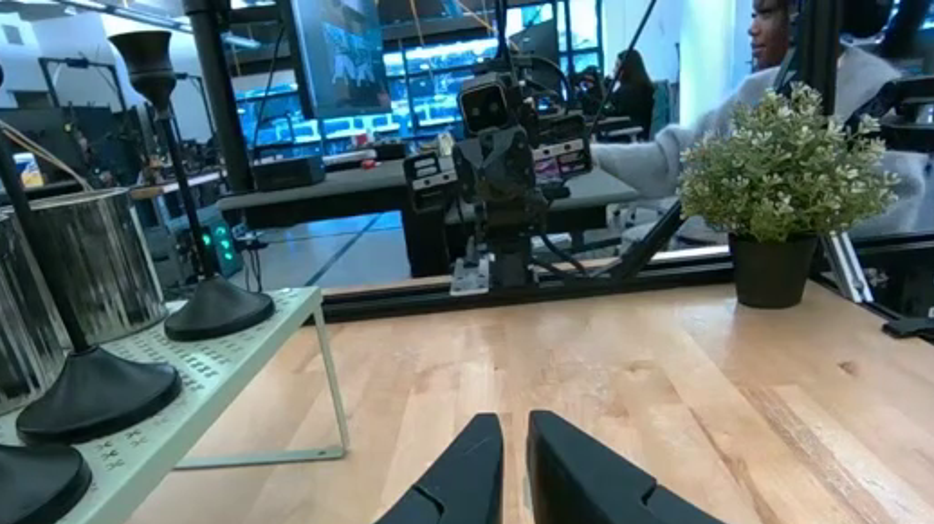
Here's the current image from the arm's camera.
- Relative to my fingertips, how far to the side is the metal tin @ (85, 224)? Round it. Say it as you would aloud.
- twenty-three centimetres to the left
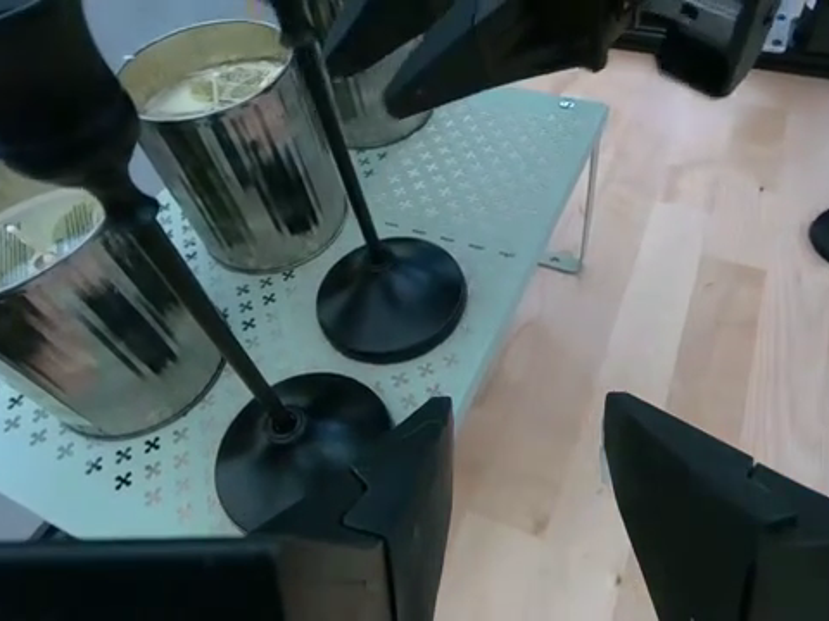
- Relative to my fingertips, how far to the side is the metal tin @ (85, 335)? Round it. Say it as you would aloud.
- fourteen centimetres to the left
